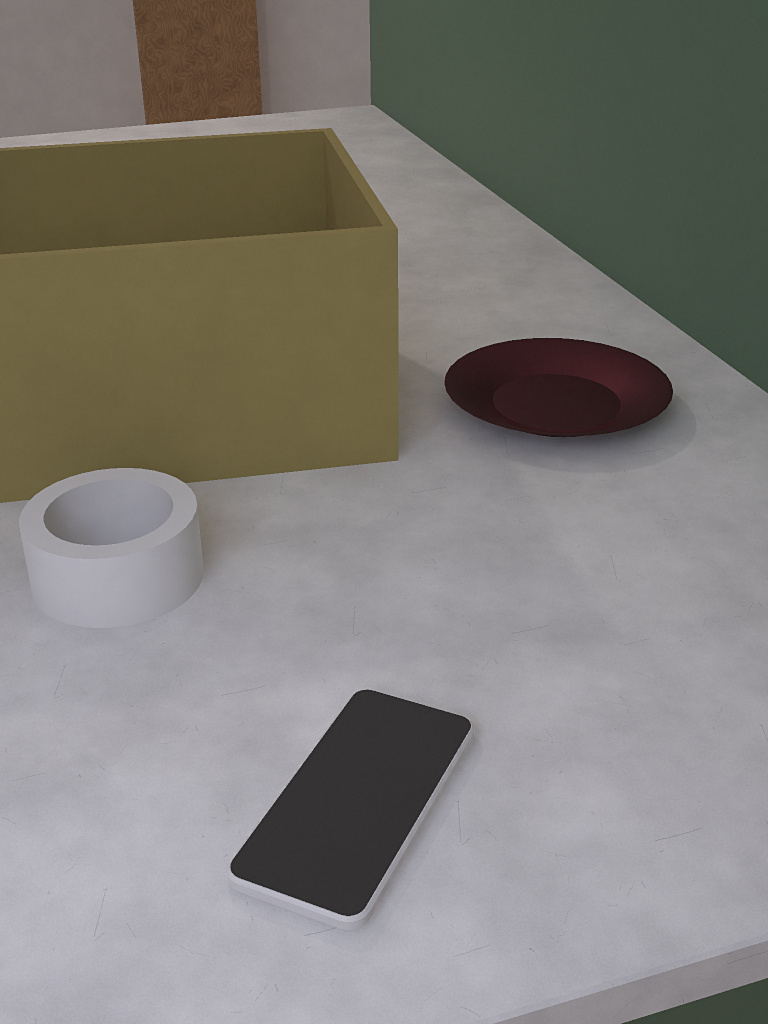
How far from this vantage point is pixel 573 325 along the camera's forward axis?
1097 millimetres

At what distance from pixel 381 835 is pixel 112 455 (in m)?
0.377

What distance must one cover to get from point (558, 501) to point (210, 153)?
1.359 ft

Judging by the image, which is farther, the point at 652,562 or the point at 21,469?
the point at 21,469

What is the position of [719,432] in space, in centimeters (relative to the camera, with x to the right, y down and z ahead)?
(24.8, -5.9, 92.3)

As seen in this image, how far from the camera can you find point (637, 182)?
1.115 meters

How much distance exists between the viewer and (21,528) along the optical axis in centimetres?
72.6

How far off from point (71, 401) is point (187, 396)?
75 mm

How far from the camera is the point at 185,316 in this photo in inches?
31.64

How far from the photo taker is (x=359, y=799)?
59.1cm

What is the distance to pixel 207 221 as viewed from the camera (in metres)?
1.031

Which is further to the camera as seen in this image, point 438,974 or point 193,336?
point 193,336

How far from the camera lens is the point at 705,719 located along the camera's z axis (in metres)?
0.650

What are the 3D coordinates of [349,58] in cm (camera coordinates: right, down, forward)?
(-8.2, -107.2, 294.8)

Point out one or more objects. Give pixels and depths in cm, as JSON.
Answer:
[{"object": "phone", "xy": [352, 809], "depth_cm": 58.6}, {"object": "plate", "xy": [558, 387], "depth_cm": 98.1}]

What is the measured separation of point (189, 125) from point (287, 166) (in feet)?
2.444

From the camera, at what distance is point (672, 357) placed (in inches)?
40.86

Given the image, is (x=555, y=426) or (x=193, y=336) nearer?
(x=193, y=336)
